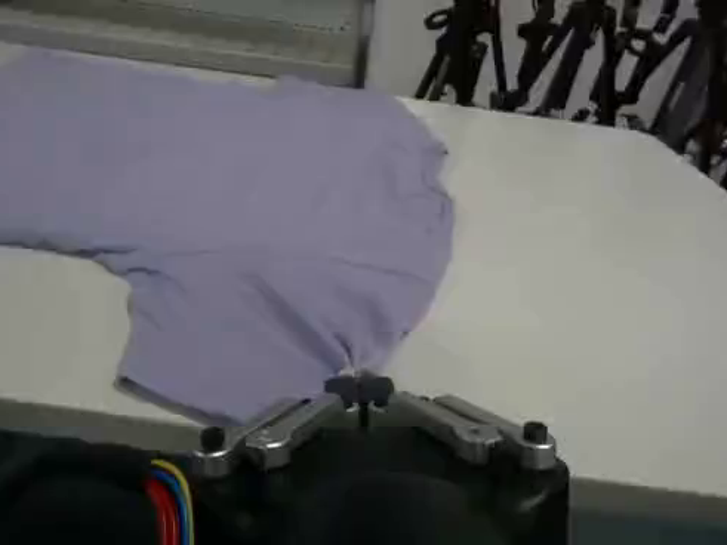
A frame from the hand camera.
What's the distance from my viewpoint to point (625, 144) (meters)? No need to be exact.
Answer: The depth is 0.67 m.
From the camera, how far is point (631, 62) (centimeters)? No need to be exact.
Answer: Roughly 132 cm from the viewpoint.
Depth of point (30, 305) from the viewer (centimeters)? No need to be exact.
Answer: 28 cm or so.
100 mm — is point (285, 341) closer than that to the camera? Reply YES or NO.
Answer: NO
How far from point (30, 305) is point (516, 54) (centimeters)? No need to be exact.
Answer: Around 134 cm.
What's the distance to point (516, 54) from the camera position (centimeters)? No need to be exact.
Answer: It's roughly 131 cm from the lens.
